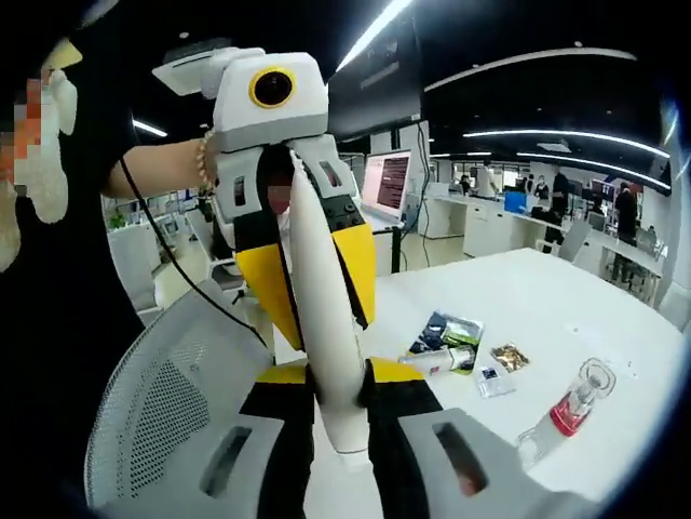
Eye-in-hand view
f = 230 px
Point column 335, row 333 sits 8.0 cm from the camera.
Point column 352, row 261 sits 10.9 cm from the camera.
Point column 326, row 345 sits 8.0 cm from the camera.
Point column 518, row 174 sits 417.6 cm from the camera.
